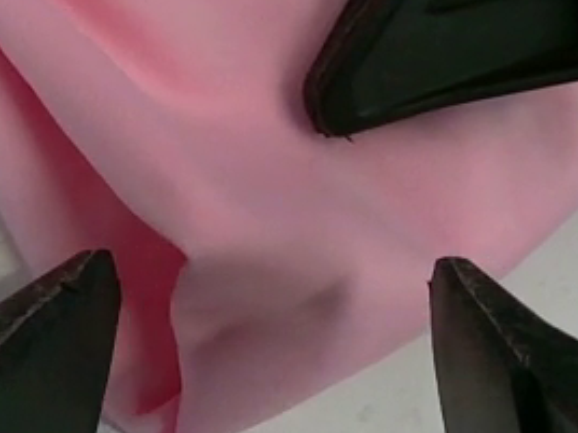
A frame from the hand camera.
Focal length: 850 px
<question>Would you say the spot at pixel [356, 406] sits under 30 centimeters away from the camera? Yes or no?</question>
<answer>yes</answer>
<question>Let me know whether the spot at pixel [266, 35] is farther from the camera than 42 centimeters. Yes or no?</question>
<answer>no</answer>
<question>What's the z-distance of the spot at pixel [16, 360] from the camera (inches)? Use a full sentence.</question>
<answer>The estimated depth of the spot at pixel [16, 360] from the camera is 4.1 inches.</answer>
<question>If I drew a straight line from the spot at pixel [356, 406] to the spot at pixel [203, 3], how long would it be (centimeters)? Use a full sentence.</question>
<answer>Taking depth into account, the spot at pixel [356, 406] and the spot at pixel [203, 3] are 10.4 centimeters apart.</answer>
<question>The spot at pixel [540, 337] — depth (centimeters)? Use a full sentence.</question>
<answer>The spot at pixel [540, 337] appears at a camera distance of 10.4 centimeters.</answer>
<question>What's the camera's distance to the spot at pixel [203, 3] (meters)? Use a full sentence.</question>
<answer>Along the camera's viewing axis, the spot at pixel [203, 3] is 0.175 meters out.</answer>
